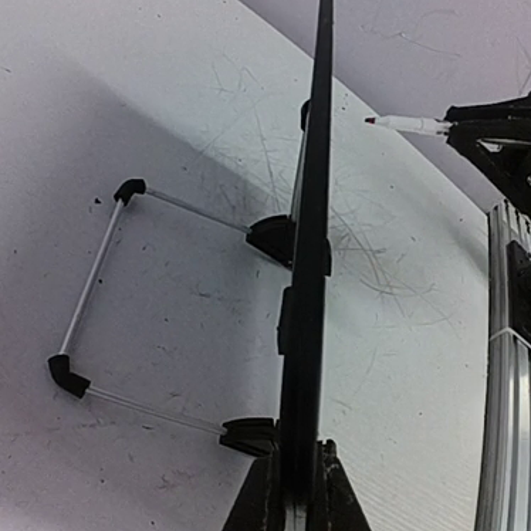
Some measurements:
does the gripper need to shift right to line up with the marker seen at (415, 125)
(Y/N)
Y

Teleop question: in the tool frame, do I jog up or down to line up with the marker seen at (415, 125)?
up

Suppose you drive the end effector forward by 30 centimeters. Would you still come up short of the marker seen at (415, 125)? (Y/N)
N

